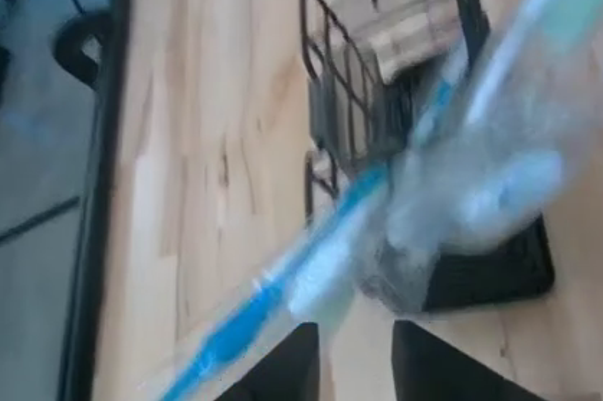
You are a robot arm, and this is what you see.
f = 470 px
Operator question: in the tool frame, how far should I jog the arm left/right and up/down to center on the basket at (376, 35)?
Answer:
Right by 31 millimetres, up by 89 millimetres.
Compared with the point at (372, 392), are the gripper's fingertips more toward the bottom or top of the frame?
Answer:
Top.
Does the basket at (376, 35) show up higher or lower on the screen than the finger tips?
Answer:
Higher.
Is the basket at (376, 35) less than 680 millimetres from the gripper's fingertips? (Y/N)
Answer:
Y.
